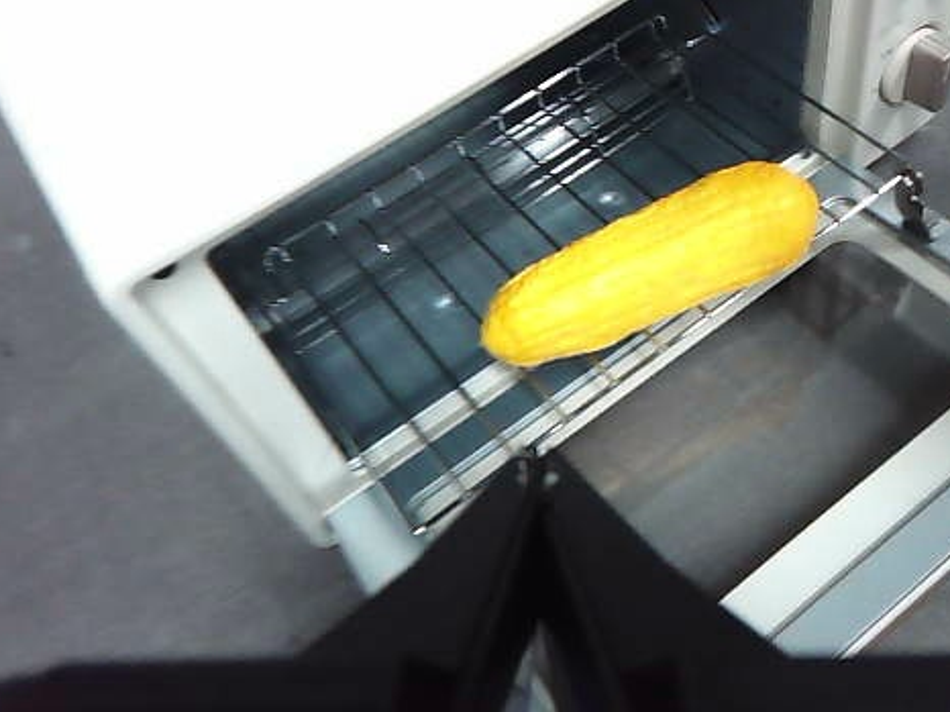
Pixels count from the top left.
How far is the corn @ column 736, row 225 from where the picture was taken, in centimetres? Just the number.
32.8
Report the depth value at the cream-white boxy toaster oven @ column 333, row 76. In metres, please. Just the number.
0.279
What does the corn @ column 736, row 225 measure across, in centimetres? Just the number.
3.9
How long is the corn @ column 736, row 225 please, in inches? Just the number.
5.2
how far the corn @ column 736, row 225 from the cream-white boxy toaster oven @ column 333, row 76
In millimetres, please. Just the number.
147
